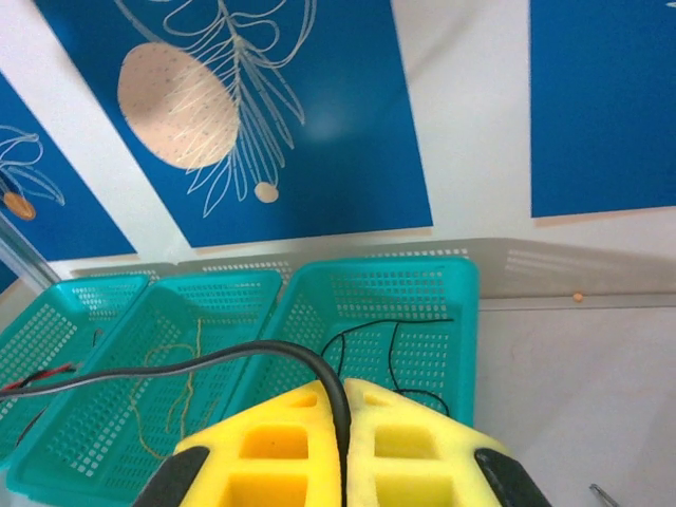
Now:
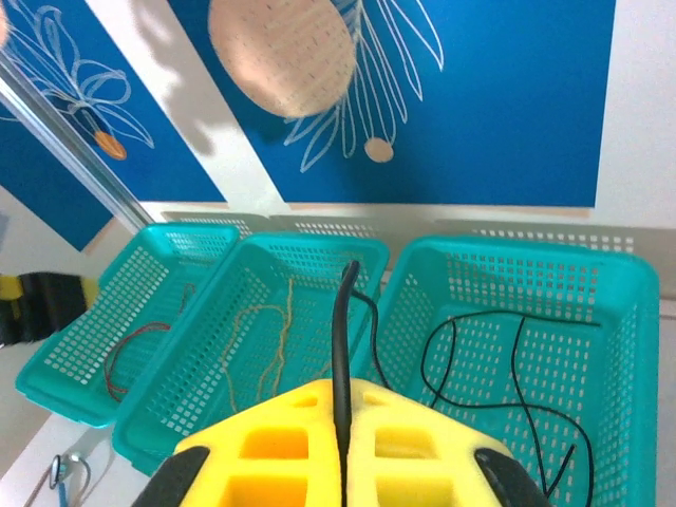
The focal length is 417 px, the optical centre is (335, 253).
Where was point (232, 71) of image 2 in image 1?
[139, 132]
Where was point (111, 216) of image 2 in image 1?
[16, 277]
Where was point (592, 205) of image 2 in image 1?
[431, 225]
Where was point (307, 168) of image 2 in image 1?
[209, 213]
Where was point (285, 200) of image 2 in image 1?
[192, 245]
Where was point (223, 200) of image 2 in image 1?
[133, 251]
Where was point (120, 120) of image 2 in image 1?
[31, 181]
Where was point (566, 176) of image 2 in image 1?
[408, 202]
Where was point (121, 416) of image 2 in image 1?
[18, 457]
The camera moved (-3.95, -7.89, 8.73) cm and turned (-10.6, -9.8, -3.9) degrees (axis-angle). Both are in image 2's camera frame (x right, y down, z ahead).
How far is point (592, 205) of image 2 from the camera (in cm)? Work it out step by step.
Match in image 1: (431, 225)
Lens distortion: small
Corrected for the turn = (431, 225) rotated by (10.6, 9.8, 3.9) degrees = (519, 151)
Disparity in x = 519 - 592 = -73 px
Pixels from centre = 519 - 335 = 184 px
Depth = (focal length · move right - pixels from centre · move ahead) / disparity = (417 · (-3.95) - 184 · 8.73) / (-73) = (-1647.15 - 1606.32) / (-73) = -3253.47 / (-73) = 44.6 cm
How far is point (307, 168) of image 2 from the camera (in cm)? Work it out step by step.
Match in image 1: (209, 213)
Lens distortion: small
Corrected for the turn = (209, 213) rotated by (10.6, 9.8, 3.9) degrees = (286, 129)
Disparity in y = 129 - 168 = -39 px
Pixels from centre = 129 - 253 = -124 px
Depth = (focal length · move down - pixels from centre · move ahead) / disparity = (417 · (-7.89) - (-124) · 8.73) / (-39) = (-3290.13 - (-1082.52)) / (-39) = -2207.61 / (-39) = 56.6 cm
